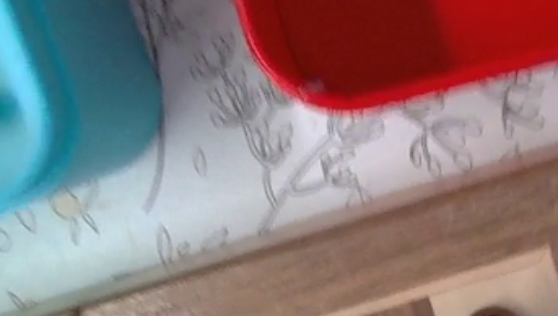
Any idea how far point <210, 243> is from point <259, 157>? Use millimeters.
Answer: 29 mm
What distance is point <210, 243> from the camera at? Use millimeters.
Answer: 209 mm
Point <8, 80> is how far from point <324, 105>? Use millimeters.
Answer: 110 mm
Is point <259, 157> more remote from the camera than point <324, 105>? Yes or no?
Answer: yes
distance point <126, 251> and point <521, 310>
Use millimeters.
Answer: 115 mm
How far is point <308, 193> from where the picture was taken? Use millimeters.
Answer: 202 mm
